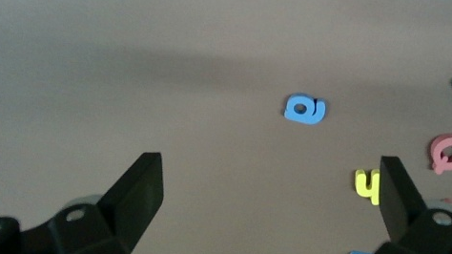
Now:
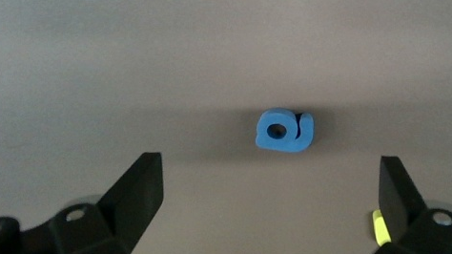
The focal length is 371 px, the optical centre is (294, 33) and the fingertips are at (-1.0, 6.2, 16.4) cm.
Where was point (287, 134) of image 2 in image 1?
[307, 111]
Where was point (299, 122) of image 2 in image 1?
[316, 104]
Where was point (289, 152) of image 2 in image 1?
[306, 123]
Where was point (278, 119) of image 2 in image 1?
[302, 101]
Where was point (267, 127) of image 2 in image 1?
[294, 105]
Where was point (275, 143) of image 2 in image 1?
[298, 117]
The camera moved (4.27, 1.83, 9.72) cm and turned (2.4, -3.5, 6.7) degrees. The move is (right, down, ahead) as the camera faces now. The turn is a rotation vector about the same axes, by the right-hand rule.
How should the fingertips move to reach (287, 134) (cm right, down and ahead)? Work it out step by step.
In image 1: (307, 111)
Lens distortion: small
Corrected for the turn = (307, 111) rotated by (-2.4, 3.5, -6.7) degrees = (340, 124)
Shift in x = 340 - 287 = 53 px
Pixels from centre = 340 - 294 = 46 px
Depth = (focal length * move right - pixels from centre * move ahead) / shift = (371 * 4.27 - 46 * 9.72) / 53 = (1584.17 - 447.12) / 53 = 1137.05 / 53 = 21.5 cm
Right of the camera = (x - centre x) * depth / focal length = (287 - 294) * 21.5 / 371 = -0.4 cm
Down from the camera = (y - centre y) * depth / focal length = (134 - 33) * 21.5 / 371 = 5.9 cm
Offset = (right, down, depth) - fingertips = (-0.4, 5.9, 21.5) - (-1.0, 6.2, 16.4) = (0.6, -0.3, 5.1) cm
Is that point where the fingertips would close? no
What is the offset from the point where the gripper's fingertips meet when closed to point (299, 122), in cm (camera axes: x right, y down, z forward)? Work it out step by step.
In image 1: (316, 104)
Lens distortion: small
Corrected for the turn = (316, 104) rotated by (-2.4, 3.5, -6.7) degrees = (348, 116)
Shift in x = 348 - 299 = 49 px
Pixels from centre = 348 - 294 = 54 px
Depth = (focal length * move right - pixels from centre * move ahead) / shift = (371 * 4.27 - 54 * 9.72) / 49 = (1584.17 - 524.88) / 49 = 1059.29 / 49 = 21.6 cm
Right of the camera = (x - centre x) * depth / focal length = (299 - 294) * 21.6 / 371 = 0.3 cm
Down from the camera = (y - centre y) * depth / focal length = (122 - 33) * 21.6 / 371 = 5.2 cm
Offset = (right, down, depth) - fingertips = (0.3, 5.2, 21.6) - (-1.0, 6.2, 16.4) = (1.3, -1.0, 5.2) cm
Is that point where the fingertips would close? no
